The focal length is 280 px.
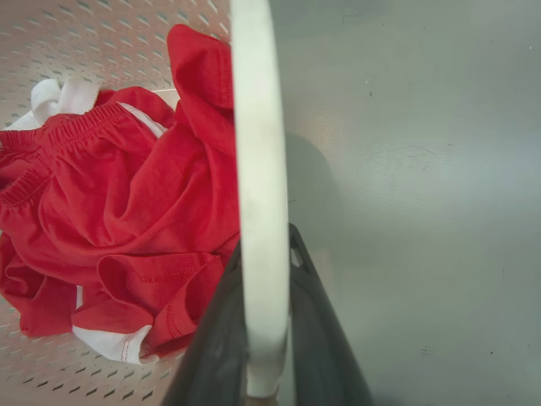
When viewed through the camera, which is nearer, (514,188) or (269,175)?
(269,175)

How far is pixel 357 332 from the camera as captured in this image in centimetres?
19.5

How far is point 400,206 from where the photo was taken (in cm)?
18.7

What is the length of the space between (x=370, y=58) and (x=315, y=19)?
0.049m

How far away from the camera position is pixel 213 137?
0.558 ft

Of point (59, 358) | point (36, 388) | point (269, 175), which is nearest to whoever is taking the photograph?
point (269, 175)

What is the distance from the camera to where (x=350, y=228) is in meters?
0.197

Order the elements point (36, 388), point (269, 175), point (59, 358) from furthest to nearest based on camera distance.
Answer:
point (59, 358) > point (36, 388) > point (269, 175)

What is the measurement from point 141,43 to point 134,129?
5.2 centimetres

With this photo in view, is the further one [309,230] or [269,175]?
[309,230]

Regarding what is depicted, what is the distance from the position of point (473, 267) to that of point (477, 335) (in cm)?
4.6

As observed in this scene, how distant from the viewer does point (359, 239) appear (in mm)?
195

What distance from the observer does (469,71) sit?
174 millimetres

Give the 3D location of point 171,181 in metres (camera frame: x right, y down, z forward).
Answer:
(-0.061, -0.013, 0.178)

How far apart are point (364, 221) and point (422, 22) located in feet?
0.439

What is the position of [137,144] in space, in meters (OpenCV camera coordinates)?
(-0.087, -0.038, 0.189)

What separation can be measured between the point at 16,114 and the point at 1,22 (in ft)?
0.337

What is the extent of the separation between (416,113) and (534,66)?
72mm

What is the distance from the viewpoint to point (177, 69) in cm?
15.3

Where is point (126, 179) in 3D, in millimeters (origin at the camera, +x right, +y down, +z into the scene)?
(-91, -15, 181)

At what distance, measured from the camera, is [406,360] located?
18.4 cm

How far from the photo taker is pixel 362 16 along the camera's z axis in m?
0.193

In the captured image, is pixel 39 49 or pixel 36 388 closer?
pixel 36 388
